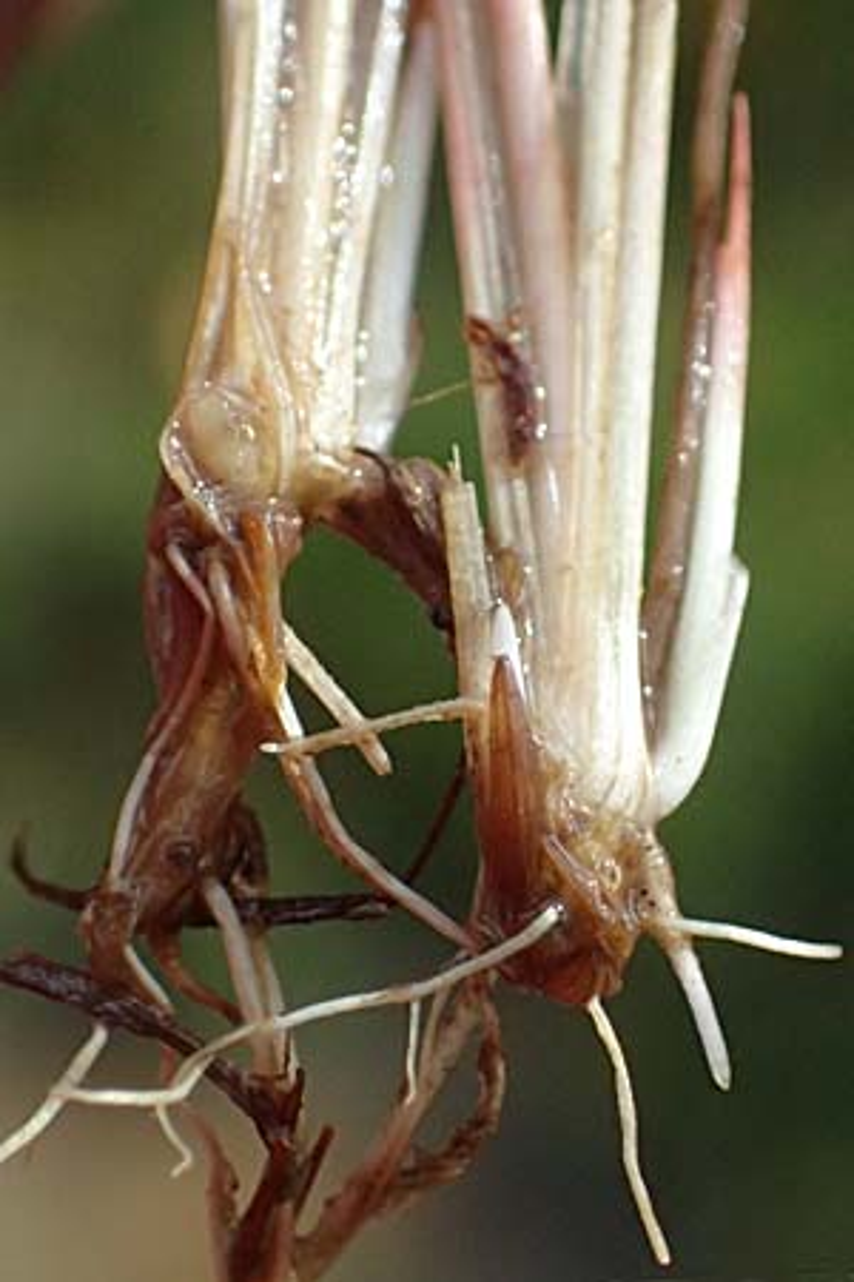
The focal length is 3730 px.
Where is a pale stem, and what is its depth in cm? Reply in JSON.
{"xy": [713, 519], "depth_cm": 8.0}
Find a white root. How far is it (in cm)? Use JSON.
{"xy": [320, 1012], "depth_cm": 7.8}
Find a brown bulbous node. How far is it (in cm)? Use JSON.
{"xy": [556, 864], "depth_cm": 7.7}
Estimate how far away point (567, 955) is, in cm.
7.7
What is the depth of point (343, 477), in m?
0.078
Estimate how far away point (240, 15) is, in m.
0.078
